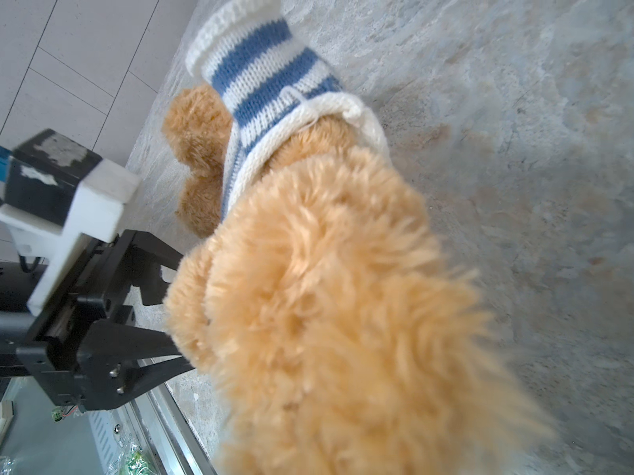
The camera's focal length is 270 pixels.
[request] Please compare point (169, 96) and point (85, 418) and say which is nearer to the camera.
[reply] Point (85, 418) sits closer.
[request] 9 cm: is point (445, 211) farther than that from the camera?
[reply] Yes.
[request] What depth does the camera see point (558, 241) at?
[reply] Estimated at 15.9 cm.
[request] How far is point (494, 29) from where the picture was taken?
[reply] The depth is 21.5 cm.
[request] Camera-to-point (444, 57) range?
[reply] About 22.9 cm from the camera.
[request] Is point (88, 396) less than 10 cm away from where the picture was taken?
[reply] No.
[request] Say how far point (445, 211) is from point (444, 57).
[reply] About 12.2 cm.
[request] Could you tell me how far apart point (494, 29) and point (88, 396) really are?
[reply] 35.8 cm
